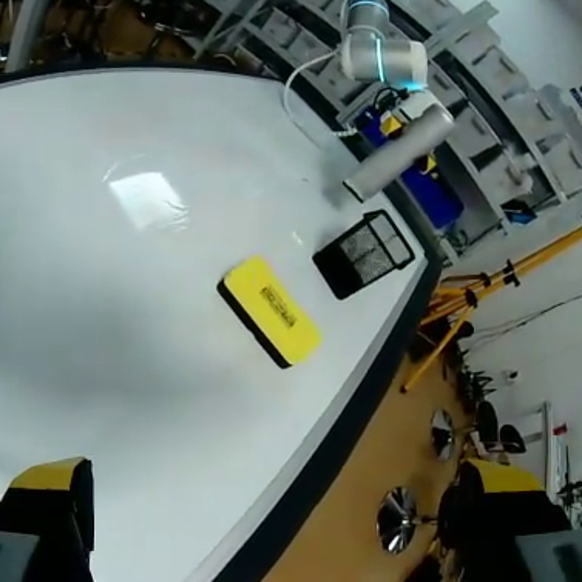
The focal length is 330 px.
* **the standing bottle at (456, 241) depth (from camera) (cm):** Standing bottle not found.
* **the eraser at (269, 311) major axis length (cm):** 11.2
